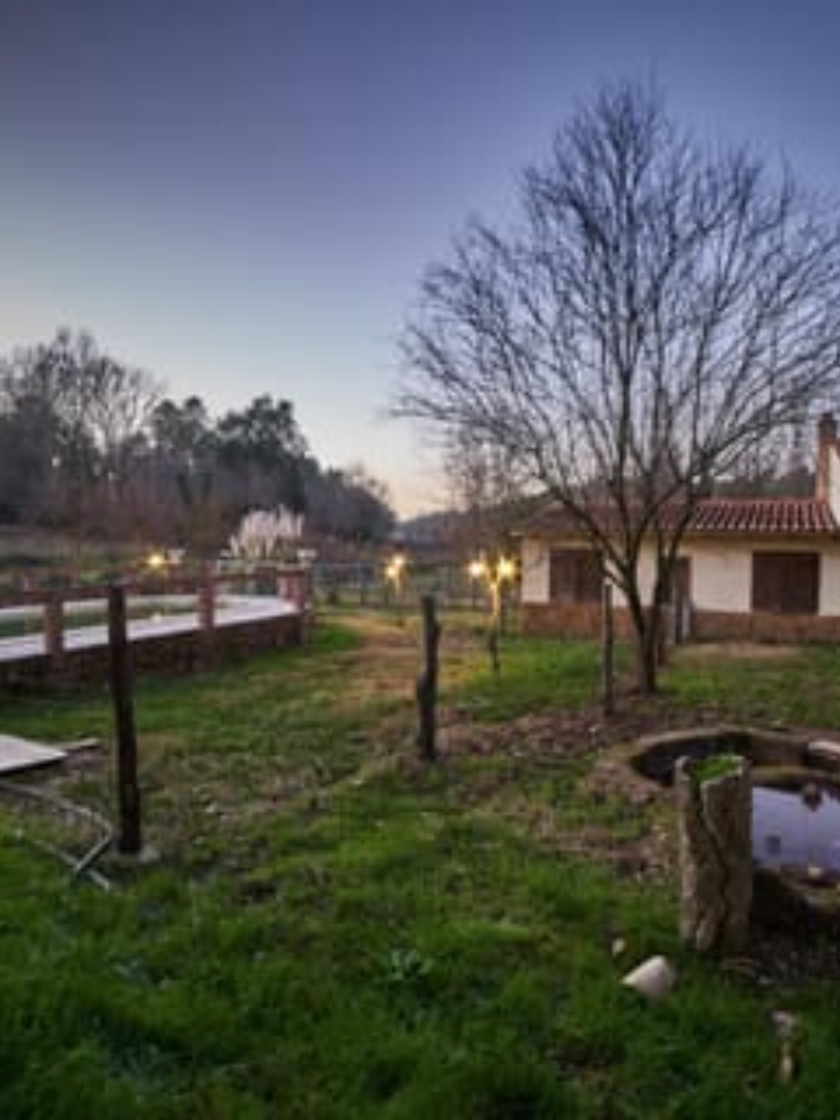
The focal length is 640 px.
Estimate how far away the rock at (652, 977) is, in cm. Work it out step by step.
Endpoints: (627, 989), (667, 957)
Physical size ≈ 22.3 cm
Apparent size = √((667 − 627)² + (989 − 957)²) = 51 px
Distance from the camera = focal length × physical size ÷ apparent size = 640 × 22.3 ÷ 51 = 279.8 cm
